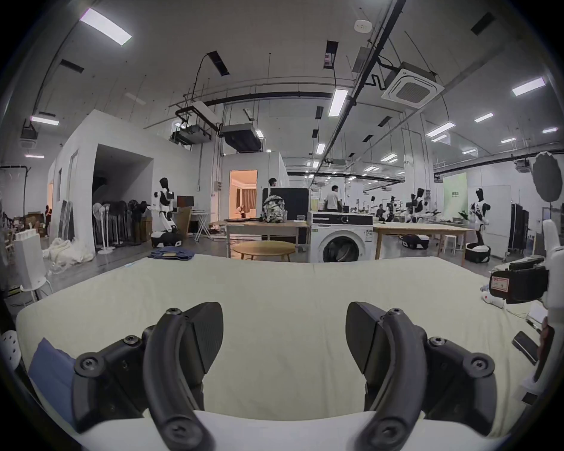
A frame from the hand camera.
Prompt: Tell me the distance from the viewpoint to the spot at (279, 94). Measure in m.
Response: It's roughly 3.35 meters from the lens.

Prompt: How far is the spot at (317, 228) from me, looking through this camera? Measure in m.
Response: The camera is 1.48 meters from the spot at (317, 228).

Prompt: Please tell me the depth of the spot at (242, 186) as seen from the camera. Measure in m.
Response: Approximately 6.81 meters.

Prompt: How far does the camera sit from the spot at (219, 121)? Measure in m.
Response: Roughly 4.17 meters.

Prompt: I'd like the distance from the camera to the spot at (152, 114). Measure in m.
Response: I'd say 4.69 meters.

Prompt: Tell me the distance from the camera to the spot at (192, 210). Measure in m.
Response: Roughly 5.38 meters.

